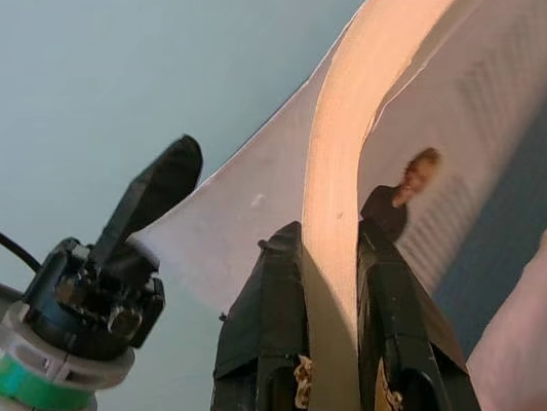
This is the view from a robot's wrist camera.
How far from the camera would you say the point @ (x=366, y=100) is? 92 millimetres
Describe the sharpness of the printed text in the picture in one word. Blurry
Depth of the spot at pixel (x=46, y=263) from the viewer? 220 millimetres
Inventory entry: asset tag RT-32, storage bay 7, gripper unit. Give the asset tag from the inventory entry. The asset tag is RT-32.
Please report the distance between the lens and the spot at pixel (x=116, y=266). 210 millimetres
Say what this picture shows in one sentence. Black gripper jaws hold a bent paperback book with a person pictured on its cover, while another black-fingered robotic device is visible at the left.
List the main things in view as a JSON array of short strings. ["book", "black gripper jaws", "black and grey robotic device with a green band", "printed picture of a person", "pale blue-green background", "part of a hand or arm"]
